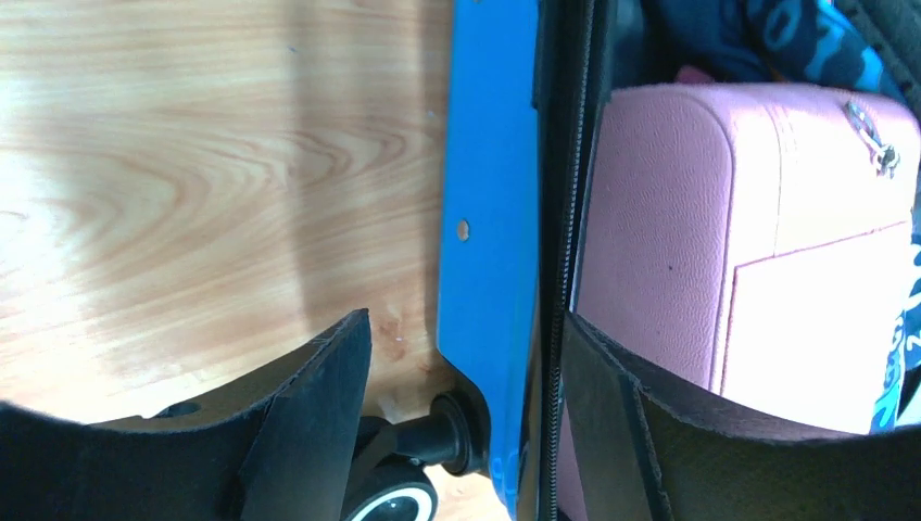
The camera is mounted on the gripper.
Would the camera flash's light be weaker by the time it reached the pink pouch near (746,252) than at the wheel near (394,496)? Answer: no
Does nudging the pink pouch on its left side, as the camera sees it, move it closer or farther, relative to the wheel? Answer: farther
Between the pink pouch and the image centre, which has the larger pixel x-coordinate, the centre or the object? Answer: the object
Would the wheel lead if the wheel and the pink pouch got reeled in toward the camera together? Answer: no
